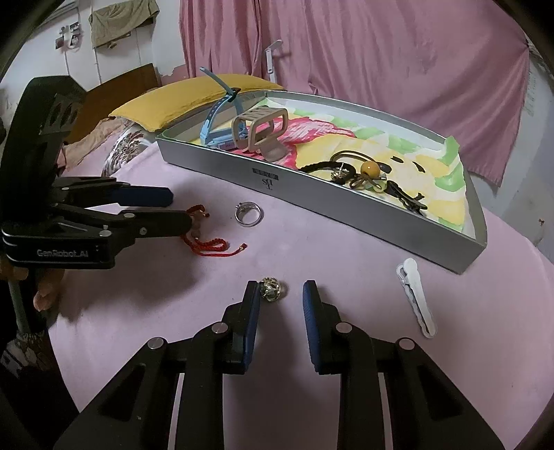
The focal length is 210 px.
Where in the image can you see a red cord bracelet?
[208,243]

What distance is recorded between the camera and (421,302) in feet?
0.366

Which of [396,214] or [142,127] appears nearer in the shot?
[396,214]

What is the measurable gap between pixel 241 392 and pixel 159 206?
0.541 ft

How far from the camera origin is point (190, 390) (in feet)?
0.142

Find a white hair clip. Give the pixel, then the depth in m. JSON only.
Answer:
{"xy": [416, 296], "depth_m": 0.114}

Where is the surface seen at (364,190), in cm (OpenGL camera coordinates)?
(7.8, 3.9, -18.0)

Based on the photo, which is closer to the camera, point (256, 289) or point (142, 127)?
point (256, 289)

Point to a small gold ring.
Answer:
[272, 289]

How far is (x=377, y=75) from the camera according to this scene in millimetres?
825

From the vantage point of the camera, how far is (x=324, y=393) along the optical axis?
8.7cm

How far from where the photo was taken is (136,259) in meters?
0.143

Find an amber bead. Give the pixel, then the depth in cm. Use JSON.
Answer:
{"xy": [367, 171], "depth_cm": 16.9}

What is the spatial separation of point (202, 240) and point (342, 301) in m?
0.108

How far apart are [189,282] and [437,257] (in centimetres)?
17.9

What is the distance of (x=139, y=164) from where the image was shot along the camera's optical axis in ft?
0.786

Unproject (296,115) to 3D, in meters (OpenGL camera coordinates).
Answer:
(0.029, 0.196, -0.315)

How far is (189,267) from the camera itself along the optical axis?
13.9 cm

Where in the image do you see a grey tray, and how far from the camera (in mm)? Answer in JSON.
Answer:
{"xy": [346, 215], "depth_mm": 149}

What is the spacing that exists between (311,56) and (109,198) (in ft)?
4.408

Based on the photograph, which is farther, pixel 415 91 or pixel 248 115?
pixel 415 91

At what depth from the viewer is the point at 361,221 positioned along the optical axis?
146mm

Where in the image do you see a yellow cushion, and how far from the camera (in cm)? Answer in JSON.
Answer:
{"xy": [194, 95], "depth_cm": 50.3}
